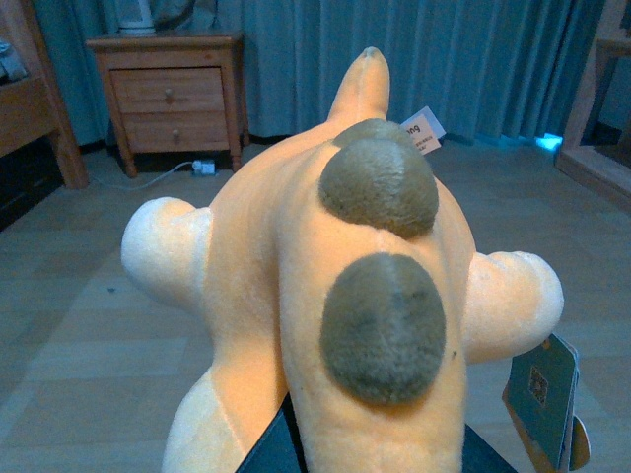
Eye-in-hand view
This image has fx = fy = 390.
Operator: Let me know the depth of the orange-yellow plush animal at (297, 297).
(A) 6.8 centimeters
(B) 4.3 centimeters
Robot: (A) 6.8 centimeters
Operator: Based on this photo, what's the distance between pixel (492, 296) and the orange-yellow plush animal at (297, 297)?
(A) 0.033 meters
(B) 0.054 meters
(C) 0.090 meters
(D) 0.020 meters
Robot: (C) 0.090 meters
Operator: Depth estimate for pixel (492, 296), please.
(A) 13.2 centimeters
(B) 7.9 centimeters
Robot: (A) 13.2 centimeters
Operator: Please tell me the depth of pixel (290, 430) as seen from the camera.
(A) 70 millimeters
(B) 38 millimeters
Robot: (A) 70 millimeters
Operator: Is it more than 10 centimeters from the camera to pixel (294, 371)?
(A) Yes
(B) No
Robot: (B) No
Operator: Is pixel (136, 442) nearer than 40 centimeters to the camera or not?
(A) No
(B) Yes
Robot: (A) No
